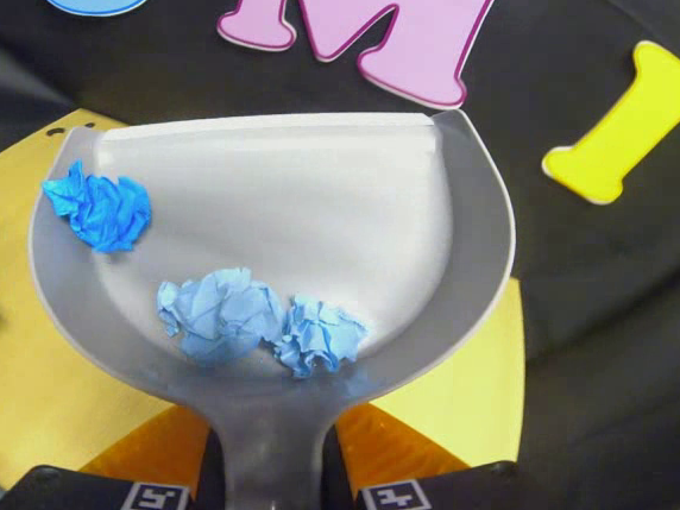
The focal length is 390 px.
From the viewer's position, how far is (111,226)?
14.1 cm

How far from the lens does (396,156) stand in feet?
0.56

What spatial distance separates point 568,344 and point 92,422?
2.863 feet

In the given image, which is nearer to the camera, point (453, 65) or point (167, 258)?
point (167, 258)

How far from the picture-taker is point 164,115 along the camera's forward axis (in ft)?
1.90

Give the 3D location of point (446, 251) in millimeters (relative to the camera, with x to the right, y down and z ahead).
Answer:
(47, -1, 163)

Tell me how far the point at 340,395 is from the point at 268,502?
0.166ft

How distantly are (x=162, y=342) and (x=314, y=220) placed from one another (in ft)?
0.28

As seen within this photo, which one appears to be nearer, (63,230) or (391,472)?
(391,472)

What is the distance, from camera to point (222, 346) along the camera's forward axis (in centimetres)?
14.0

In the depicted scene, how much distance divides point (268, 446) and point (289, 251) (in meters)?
0.09

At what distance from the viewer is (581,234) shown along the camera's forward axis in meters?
0.55

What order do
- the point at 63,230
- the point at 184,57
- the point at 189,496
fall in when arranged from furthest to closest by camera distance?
the point at 184,57 → the point at 63,230 → the point at 189,496

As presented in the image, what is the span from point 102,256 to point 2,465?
1.216 feet

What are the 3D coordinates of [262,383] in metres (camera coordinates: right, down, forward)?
(-0.027, 0.056, 0.134)

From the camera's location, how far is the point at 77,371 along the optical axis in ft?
1.13

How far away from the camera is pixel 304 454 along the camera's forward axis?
0.10 metres

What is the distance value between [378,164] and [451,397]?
0.44 metres

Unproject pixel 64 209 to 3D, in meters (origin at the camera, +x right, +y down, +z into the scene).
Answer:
(-0.113, -0.020, 0.127)

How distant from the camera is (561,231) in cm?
55.8

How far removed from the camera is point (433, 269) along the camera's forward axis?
0.16 metres

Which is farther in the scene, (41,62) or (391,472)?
(41,62)

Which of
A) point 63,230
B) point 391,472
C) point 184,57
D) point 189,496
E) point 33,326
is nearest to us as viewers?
point 189,496
